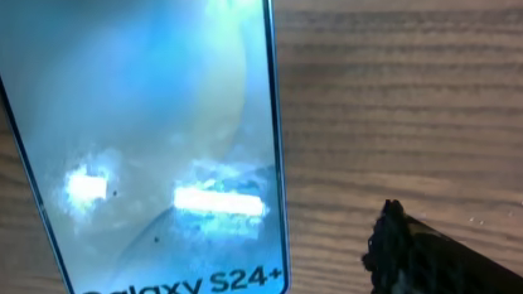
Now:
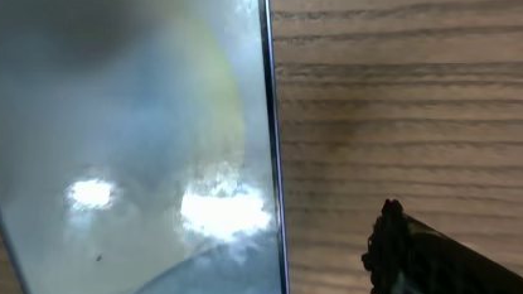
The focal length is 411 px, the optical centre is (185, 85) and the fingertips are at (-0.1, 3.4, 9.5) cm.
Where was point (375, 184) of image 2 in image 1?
[364, 125]
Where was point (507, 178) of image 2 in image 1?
[481, 119]
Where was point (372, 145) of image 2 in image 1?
[360, 88]
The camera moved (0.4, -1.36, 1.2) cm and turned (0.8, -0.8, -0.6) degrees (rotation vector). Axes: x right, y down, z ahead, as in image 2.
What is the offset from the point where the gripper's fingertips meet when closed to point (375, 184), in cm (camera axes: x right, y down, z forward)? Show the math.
In image 1: (364, 125)
Lens distortion: small
With the camera's turn undone = (364, 125) rotated by (-0.8, 0.8, 0.6) degrees = (371, 133)
Parallax in y = 133 - 184 = -51 px
Pixels from centre = 133 - 85 = 48 px
Depth = (focal length * move down - pixels from centre * move ahead) / parallax = (411 * (-1.36) - 48 * 1.2) / (-51) = (-558.96 - 57.6) / (-51) = -616.56 / (-51) = 12.1 cm
Right of the camera = (x - centre x) * depth / focal length = (375 - 185) * 12.1 / 411 = 5.6 cm
Down from the camera = (y - centre y) * depth / focal length = (184 - 85) * 12.1 / 411 = 2.9 cm
From the fingertips = (right, down, depth) - fingertips = (5.6, 2.9, 12.1) - (-0.1, 3.4, 9.5) = (5.7, -0.5, 2.6) cm
Would the fingertips close on that exact spot? no
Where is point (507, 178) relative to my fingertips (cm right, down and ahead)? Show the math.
In image 1: (481, 119)
Lens distortion: small
With the camera's turn undone = (481, 119) rotated by (-0.8, 0.8, 0.6) degrees = (490, 128)
Parallax in y = 128 - 178 = -50 px
Pixels from centre = 128 - 85 = 43 px
Depth = (focal length * move down - pixels from centre * move ahead) / parallax = (411 * (-1.36) - 43 * 1.2) / (-50) = (-558.96 - 51.6) / (-50) = -610.56 / (-50) = 12.2 cm
Right of the camera = (x - centre x) * depth / focal length = (507 - 185) * 12.2 / 411 = 9.6 cm
Down from the camera = (y - centre y) * depth / focal length = (178 - 85) * 12.2 / 411 = 2.8 cm
From the fingertips = (right, down, depth) - fingertips = (9.6, 2.8, 12.2) - (-0.1, 3.4, 9.5) = (9.7, -0.6, 2.7) cm
Would the fingertips close on that exact spot? no
